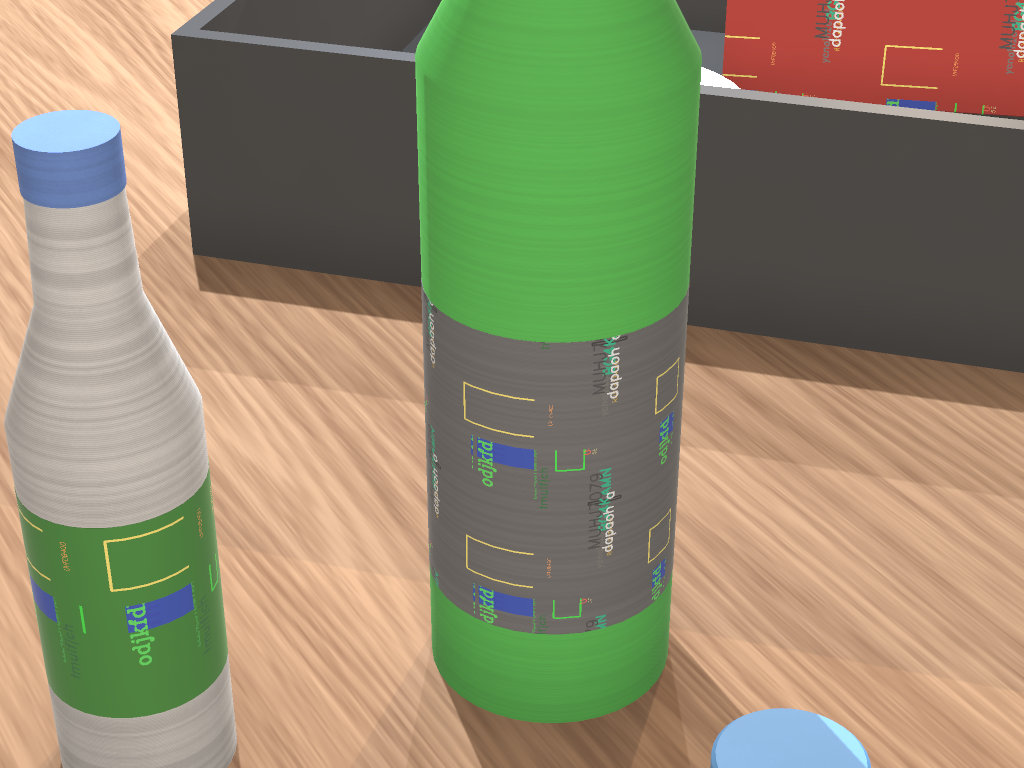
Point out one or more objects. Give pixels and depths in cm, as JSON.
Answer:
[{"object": "bottle", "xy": [112, 475], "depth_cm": 54.2}]

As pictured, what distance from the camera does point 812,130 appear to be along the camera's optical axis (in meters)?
0.822

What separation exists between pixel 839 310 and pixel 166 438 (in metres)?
0.410

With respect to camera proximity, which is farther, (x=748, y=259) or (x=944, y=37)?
(x=944, y=37)

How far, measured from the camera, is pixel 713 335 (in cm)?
88.2

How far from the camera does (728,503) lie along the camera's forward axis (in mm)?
762

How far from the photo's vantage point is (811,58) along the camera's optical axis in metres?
1.104

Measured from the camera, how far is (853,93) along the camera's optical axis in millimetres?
1111

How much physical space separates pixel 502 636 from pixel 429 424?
7.8 centimetres

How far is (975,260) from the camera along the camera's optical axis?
83.1 cm

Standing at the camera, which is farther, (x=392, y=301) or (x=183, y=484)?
(x=392, y=301)

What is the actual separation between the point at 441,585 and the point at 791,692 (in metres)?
0.133

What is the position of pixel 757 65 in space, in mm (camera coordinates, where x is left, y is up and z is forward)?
(-149, 193, 1112)

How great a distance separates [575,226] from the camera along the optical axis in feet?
1.791

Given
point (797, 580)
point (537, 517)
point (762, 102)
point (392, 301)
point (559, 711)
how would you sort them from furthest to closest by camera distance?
point (392, 301) → point (762, 102) → point (797, 580) → point (559, 711) → point (537, 517)

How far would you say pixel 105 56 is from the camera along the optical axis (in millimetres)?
1193

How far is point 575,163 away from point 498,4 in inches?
2.00

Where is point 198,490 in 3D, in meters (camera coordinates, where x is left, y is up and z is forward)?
(0.097, -0.033, 0.568)
